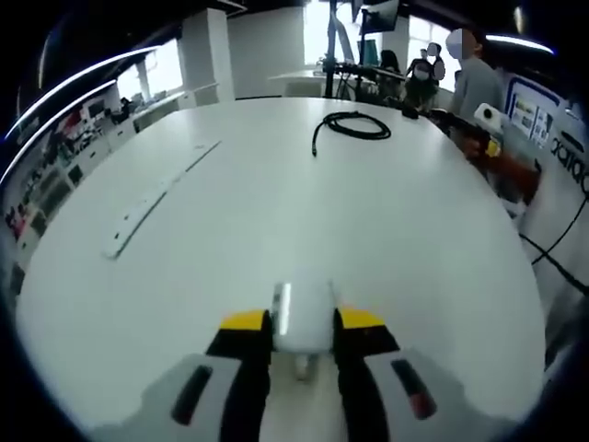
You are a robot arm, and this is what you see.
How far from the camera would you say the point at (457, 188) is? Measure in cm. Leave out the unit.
23.3
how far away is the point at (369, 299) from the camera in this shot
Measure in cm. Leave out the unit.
13.3
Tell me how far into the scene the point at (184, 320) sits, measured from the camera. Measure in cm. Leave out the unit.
12.0
